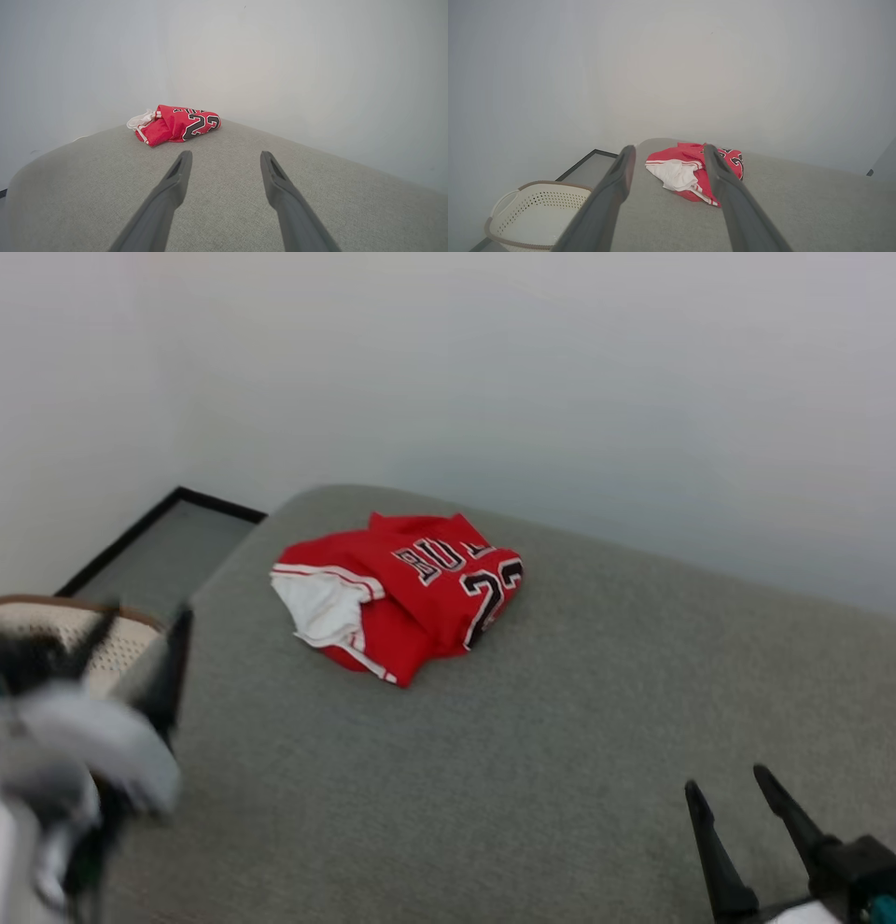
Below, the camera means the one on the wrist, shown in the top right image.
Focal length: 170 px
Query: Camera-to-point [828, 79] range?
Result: 58.9 centimetres.
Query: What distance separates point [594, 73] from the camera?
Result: 86.4 centimetres.
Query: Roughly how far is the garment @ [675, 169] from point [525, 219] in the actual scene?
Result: 67.4 centimetres.
